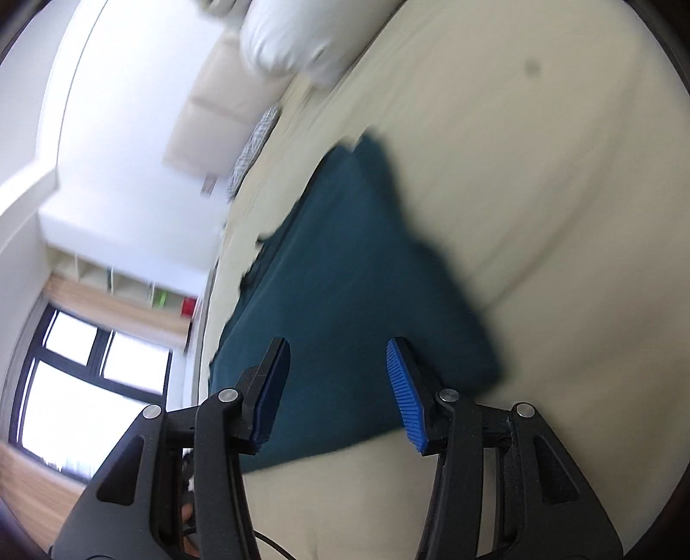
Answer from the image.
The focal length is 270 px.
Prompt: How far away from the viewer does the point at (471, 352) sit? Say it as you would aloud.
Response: ninety-seven millimetres

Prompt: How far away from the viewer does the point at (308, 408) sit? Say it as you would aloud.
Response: one hundred seventy-seven millimetres

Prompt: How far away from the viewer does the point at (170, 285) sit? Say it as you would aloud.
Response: two thousand seventy-eight millimetres

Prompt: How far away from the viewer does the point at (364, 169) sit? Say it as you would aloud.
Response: two hundred thirteen millimetres

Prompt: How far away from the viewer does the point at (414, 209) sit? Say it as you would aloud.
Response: one hundred fifty-seven millimetres

